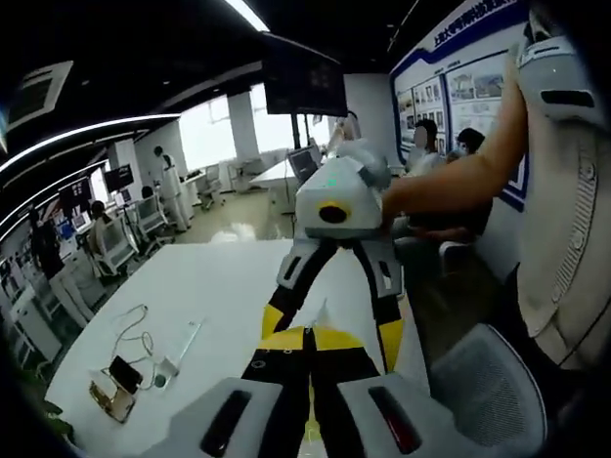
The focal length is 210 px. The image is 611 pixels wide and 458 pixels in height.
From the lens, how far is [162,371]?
33.5 centimetres

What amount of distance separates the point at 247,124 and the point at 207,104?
53.73 inches

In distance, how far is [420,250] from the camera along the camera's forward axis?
3.270 ft

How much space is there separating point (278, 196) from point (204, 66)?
2928 millimetres

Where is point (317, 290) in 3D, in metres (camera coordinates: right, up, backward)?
(0.034, -0.180, -0.586)

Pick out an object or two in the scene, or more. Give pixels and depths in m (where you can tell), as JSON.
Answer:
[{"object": "long white worktop", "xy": [187, 289], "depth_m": 0.647}, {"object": "grey mesh chair", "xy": [481, 387]}, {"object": "white cable", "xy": [131, 339]}, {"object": "wooden stand", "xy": [122, 403]}]

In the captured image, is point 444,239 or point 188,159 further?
point 188,159

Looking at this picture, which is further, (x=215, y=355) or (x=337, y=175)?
(x=215, y=355)

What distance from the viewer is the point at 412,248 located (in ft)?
3.340

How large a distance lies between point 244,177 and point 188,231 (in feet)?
6.506

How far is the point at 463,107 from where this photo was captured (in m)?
1.340

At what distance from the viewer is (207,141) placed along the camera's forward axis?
15.248 ft

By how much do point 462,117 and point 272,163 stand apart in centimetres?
398.5

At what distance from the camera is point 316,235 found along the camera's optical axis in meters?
0.204

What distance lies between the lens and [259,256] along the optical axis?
2.627 ft

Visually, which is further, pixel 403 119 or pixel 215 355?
pixel 403 119

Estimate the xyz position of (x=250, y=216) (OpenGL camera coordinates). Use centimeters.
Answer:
(-92.9, 21.6, -342.7)

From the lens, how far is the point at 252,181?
2280 millimetres
